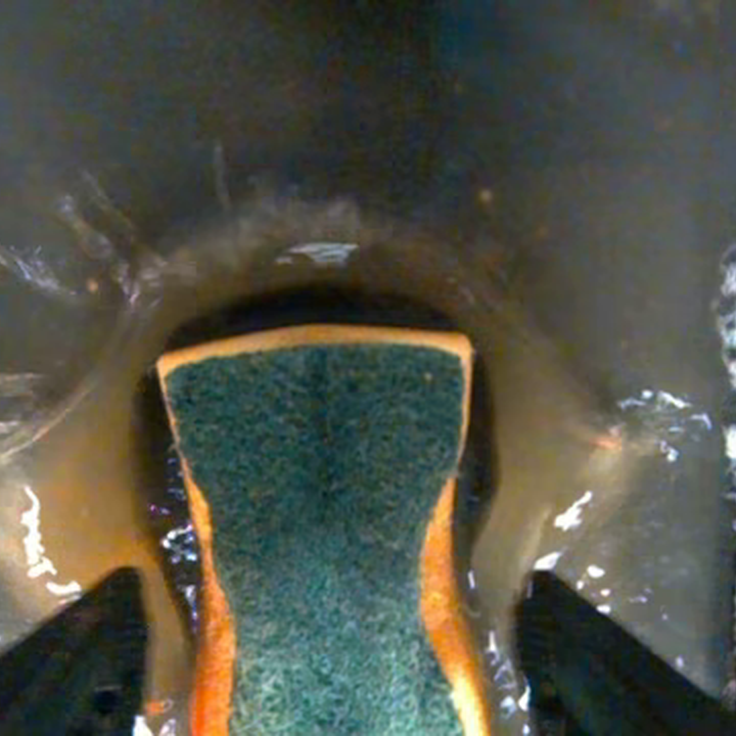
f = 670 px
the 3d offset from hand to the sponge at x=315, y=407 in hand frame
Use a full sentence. Your fingertips get to the sponge at x=315, y=407 if you move the hand 2 mm left, 21 mm up and 20 mm forward.
